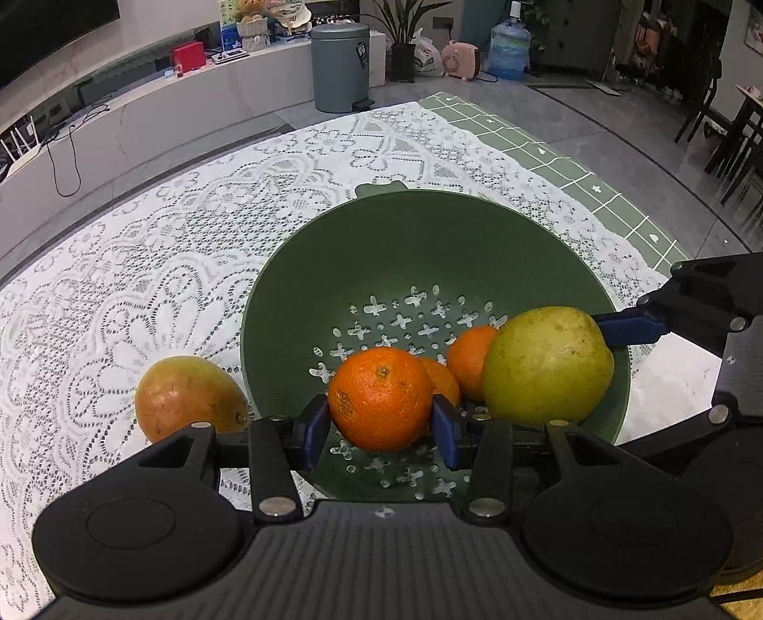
Looking at the picture, would you say the orange fruit at column 380, row 392 is left or right of the brownish round fruit at column 181, row 390?

right

Which vertical direction in the frame gets the orange fruit at column 380, row 392 over to the grey bin at column 340, row 46?

up

Is the orange fruit at column 380, row 392 thinner than 2 centimetres in width?

No.

